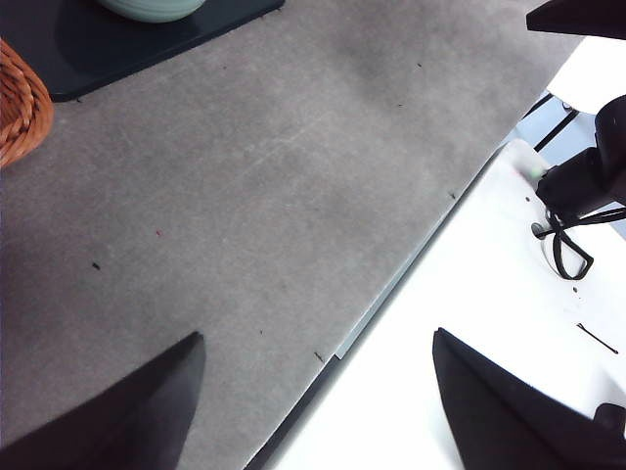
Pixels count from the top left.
- Could you estimate how far the point at column 303, row 78 is from the camera? No need to be exact.
- 412 millimeters
- Distance of the point at column 264, row 295 from the lens? No need to be exact.
- 318 millimeters
- I'm trying to figure out if the point at column 56, row 356 or the point at column 447, row 35 is closer to the camera. Which?
- the point at column 56, row 356
- Give the 3D distance separating the point at column 264, row 295 and the point at column 56, row 356. No need to be exact.
- 130 millimeters
- does the point at column 109, row 397 sit closer to the lens than the point at column 3, row 349 does
Write 1 for yes and 0 for no.
- 1
- What depth would a depth sensor at the camera report for the point at column 506, row 348? No need to be exact.
- 398 millimeters
